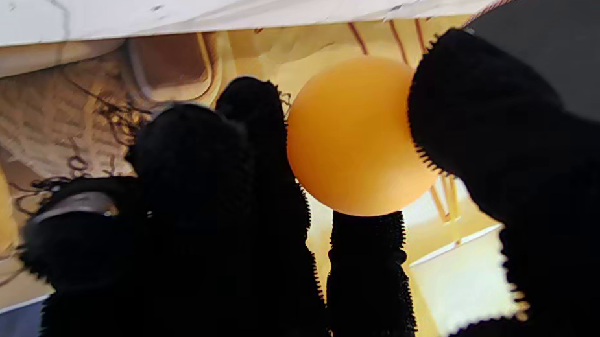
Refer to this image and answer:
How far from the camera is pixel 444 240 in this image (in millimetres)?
631

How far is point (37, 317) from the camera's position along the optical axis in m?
0.384

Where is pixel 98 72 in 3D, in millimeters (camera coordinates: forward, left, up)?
(444, 266, 126)

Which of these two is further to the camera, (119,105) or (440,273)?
(440,273)

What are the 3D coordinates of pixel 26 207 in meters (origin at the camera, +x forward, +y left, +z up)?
(0.396, 0.322, -0.045)

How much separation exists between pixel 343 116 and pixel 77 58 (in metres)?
0.465

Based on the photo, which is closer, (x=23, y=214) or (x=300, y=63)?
(x=23, y=214)

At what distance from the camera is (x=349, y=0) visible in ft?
1.503

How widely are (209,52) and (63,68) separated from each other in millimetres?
189

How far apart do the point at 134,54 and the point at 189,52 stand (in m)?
0.073

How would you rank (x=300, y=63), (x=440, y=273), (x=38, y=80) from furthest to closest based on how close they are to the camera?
(x=440, y=273) → (x=300, y=63) → (x=38, y=80)

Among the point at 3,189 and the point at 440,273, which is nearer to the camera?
the point at 3,189

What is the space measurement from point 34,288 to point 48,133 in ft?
0.594

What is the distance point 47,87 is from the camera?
1.373 feet

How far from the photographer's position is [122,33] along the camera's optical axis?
0.365 meters

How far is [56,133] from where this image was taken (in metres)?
0.415

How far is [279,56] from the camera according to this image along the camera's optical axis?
1.782 ft

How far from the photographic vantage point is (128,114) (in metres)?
0.451

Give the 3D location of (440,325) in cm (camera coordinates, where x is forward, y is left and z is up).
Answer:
(60.3, -22.7, -25.5)

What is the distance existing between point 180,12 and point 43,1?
0.410ft

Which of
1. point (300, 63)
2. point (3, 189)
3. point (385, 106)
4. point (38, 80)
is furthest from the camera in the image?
point (300, 63)

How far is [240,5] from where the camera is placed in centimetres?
38.5

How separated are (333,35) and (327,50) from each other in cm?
3.1
